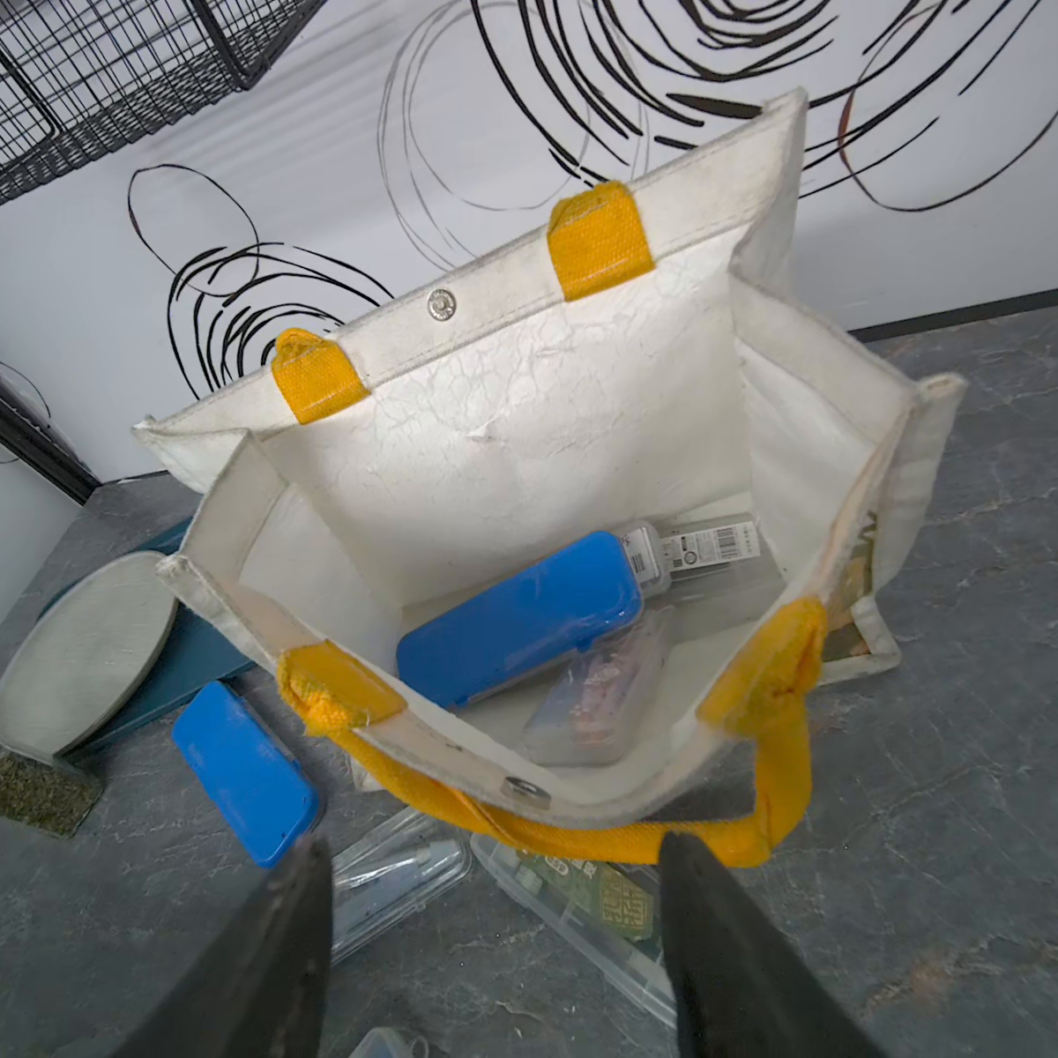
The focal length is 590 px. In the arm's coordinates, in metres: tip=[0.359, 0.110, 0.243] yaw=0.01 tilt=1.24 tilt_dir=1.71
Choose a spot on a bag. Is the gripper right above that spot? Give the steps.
Bag: pixel (537, 438)
Spot straight below the gripper: (690, 1026)
Gap right in the picture ≈ -0.013 m
Gap up in the picture ≈ 0.205 m
Picture right, in the arm's axes = (cos(yaw), sin(yaw)) = (cos(0.01), sin(0.01)) = (1.000, 0.010)
Picture up, in the arm's axes = (-sin(yaw), cos(yaw)) = (-0.010, 1.000)
Move = gap right × picture right + gap up × picture up = -0.013 × (1.000, 0.010) + 0.205 × (-0.010, 1.000) = (-0.015, 0.205) m
Goal = tip + move = (0.359, 0.110) + (-0.015, 0.205) = (0.344, 0.315) m
Length of the move = √((-0.015)² + 0.205²) = 0.206 m
Lined up (within 0.02 m)? 0.206 ≥ 0.02, so no
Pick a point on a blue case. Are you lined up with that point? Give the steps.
Blue case: pixel (519, 619)
Spot straight below the gripper: (690, 1026)
Gap right in the picture ≈ -0.050 m
Gap up in the picture ≈ 0.164 m
Picture right, in the arm's axes = (cos(yaw), sin(yaw)) = (cos(0.01), sin(0.01)) = (1.000, 0.010)
Picture up, in the arm's axes = (-sin(yaw), cos(yaw)) = (-0.010, 1.000)
Move = gap right × picture right + gap up × picture up = -0.050 × (1.000, 0.010) + 0.164 × (-0.010, 1.000) = (-0.052, 0.164) m
Goal = tip + move = (0.359, 0.110) + (-0.052, 0.164) = (0.307, 0.274) m
Length of the move = √((-0.052)² + 0.164²) = 0.172 m
Lined up (within 0.02 m)? 0.172 ≥ 0.02, so no
